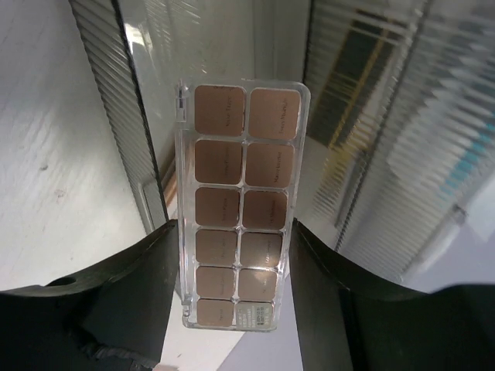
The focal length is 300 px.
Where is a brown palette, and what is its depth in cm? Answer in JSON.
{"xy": [237, 205], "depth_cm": 12.8}
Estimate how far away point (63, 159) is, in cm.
16.3
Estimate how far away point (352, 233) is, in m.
0.220
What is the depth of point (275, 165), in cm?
12.2
